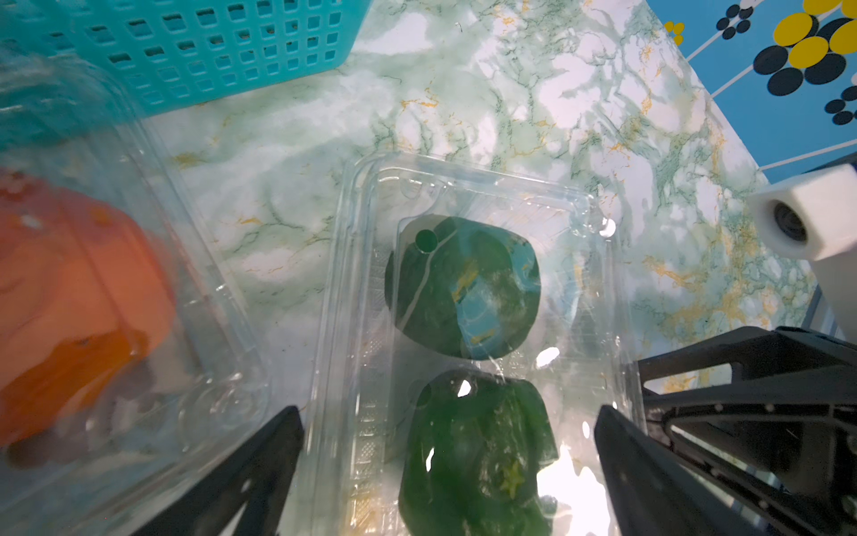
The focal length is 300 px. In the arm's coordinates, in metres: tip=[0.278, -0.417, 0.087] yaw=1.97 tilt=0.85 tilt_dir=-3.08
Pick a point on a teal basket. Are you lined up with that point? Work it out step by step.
Teal basket: pixel (189, 52)
Spot straight below the gripper: (395, 395)
Offset right in the picture ≈ -0.104 m
Offset up in the picture ≈ 0.130 m
Picture right, in the arm's axes = (cos(yaw), sin(yaw)) = (cos(1.97), sin(1.97)) = (-0.389, 0.921)
Picture up, in the arm's axes = (-sin(yaw), cos(yaw)) = (-0.921, -0.389)
Move = offset right * picture right + offset up * picture up = -0.104 * (-0.389, 0.921) + 0.130 * (-0.921, -0.389) = (-0.079, -0.146) m
New position = tip + move = (0.278, -0.417) + (-0.079, -0.146) = (0.199, -0.563) m
Length of the move = sqrt((-0.079)^2 + (-0.146)^2) = 0.166 m
Lined up (within 0.02 m)? 0.166 >= 0.02, so no
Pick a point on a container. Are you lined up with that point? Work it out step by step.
Container: pixel (135, 387)
Spot straight below the gripper: (395, 395)
Offset right in the picture ≈ -0.110 m
Offset up in the picture ≈ 0.006 m
Picture right, in the arm's axes = (cos(yaw), sin(yaw)) = (cos(1.97), sin(1.97)) = (-0.389, 0.921)
Picture up, in the arm's axes = (-sin(yaw), cos(yaw)) = (-0.921, -0.389)
Move = offset right * picture right + offset up * picture up = -0.110 * (-0.389, 0.921) + 0.006 * (-0.921, -0.389) = (0.037, -0.104) m
New position = tip + move = (0.278, -0.417) + (0.037, -0.104) = (0.315, -0.521) m
Length of the move = sqrt(0.037^2 + (-0.104)^2) = 0.110 m
Lined up (within 0.02 m)? 0.110 >= 0.02, so no
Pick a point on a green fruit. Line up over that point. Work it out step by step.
Green fruit: pixel (483, 270)
Spot straight below the gripper: (395, 395)
Offset right in the picture ≈ 0.023 m
Offset up in the picture ≈ 0.051 m
Picture right, in the arm's axes = (cos(yaw), sin(yaw)) = (cos(1.97), sin(1.97)) = (-0.389, 0.921)
Picture up, in the arm's axes = (-sin(yaw), cos(yaw)) = (-0.921, -0.389)
Move = offset right * picture right + offset up * picture up = 0.023 * (-0.389, 0.921) + 0.051 * (-0.921, -0.389) = (-0.056, 0.001) m
New position = tip + move = (0.278, -0.417) + (-0.056, 0.001) = (0.222, -0.416) m
Length of the move = sqrt((-0.056)^2 + 0.001^2) = 0.056 m
Lined up before the move (within 0.02 m)? 0.056 >= 0.02, so no
